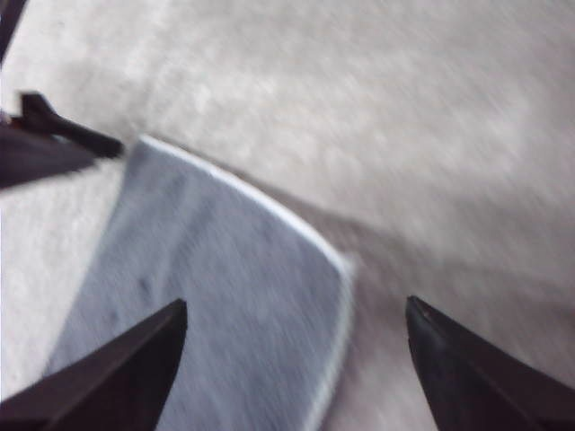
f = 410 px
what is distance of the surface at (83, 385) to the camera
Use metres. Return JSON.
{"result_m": 0.077}
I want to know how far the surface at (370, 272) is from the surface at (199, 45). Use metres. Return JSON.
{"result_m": 0.214}
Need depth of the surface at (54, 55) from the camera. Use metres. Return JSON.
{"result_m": 0.496}
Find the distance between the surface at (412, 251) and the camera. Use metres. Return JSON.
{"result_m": 0.152}
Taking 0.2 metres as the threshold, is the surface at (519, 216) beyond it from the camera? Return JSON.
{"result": false}
